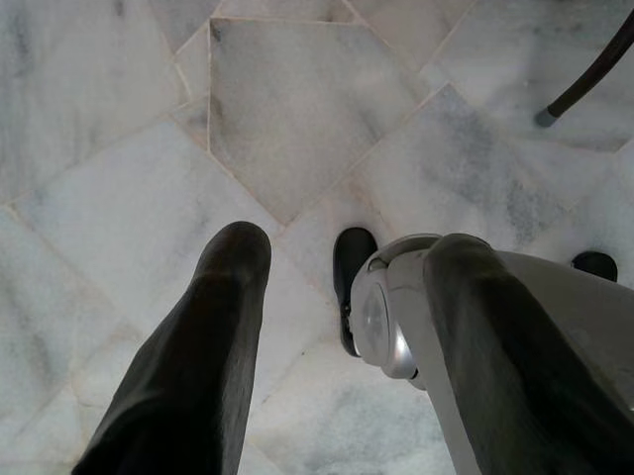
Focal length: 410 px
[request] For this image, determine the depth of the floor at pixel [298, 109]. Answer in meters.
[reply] 0.615 meters
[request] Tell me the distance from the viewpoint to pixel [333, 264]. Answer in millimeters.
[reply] 619 millimeters
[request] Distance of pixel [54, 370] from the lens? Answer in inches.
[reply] 25.6 inches
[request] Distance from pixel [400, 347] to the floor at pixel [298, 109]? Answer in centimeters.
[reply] 44.9 centimeters
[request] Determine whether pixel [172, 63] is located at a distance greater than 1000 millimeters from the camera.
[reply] no
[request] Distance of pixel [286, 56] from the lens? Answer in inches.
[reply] 24.1 inches
